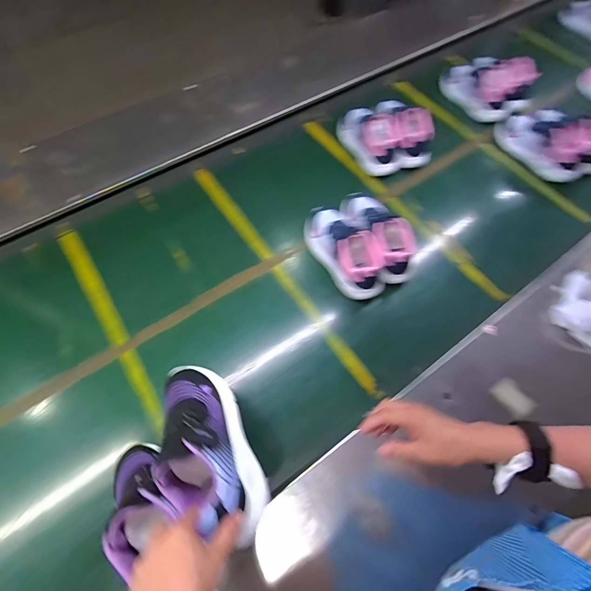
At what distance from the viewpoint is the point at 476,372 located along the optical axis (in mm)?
570

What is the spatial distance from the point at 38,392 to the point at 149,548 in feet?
1.765

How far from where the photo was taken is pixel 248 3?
1576 mm

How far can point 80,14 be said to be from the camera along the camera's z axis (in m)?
1.634

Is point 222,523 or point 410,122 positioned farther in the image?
point 410,122

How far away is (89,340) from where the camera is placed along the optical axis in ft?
3.162

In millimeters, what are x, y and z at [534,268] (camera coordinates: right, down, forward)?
(874, -98, 1109)

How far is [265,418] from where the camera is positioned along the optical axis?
55.9cm

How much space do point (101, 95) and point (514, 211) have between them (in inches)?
87.22

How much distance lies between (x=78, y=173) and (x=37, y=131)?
1.189m

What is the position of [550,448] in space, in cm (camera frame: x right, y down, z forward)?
(26.6, 16.0, 31.5)

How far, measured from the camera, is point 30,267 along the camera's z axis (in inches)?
32.57

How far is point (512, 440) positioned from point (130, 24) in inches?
95.28

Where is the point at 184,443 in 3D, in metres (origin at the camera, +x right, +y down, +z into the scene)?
(-0.128, 0.171, 0.351)

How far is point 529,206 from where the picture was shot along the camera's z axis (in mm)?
901

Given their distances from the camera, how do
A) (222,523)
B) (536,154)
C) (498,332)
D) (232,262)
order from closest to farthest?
(222,523)
(498,332)
(232,262)
(536,154)

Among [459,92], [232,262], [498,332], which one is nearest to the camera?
[498,332]

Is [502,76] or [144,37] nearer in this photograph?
[502,76]

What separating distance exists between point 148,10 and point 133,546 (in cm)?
236.7

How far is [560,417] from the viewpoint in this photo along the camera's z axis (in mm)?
531

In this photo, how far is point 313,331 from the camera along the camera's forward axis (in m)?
0.624

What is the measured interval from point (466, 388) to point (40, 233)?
106.0 cm

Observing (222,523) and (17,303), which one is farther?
(17,303)
